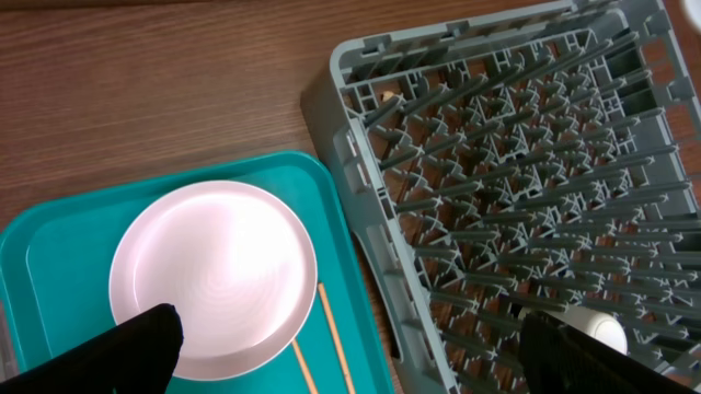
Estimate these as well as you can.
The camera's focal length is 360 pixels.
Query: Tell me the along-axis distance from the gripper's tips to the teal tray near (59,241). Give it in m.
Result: That'd be 0.195 m.
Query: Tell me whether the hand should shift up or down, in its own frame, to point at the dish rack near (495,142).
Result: It's down.
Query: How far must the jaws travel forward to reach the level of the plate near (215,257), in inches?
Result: 8.6 in in the pointing direction.
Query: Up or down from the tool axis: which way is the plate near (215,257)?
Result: Shift down.
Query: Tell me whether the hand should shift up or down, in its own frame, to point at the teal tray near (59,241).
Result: Move down.
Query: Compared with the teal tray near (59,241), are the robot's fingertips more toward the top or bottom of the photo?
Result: The robot's fingertips are closer to the bottom edge than the teal tray near (59,241).
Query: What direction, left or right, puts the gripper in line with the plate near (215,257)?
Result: Confirmed: left.
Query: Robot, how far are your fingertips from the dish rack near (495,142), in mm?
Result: Estimated at 430 mm.
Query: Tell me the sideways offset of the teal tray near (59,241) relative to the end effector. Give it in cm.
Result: Something like 26.1 cm left.
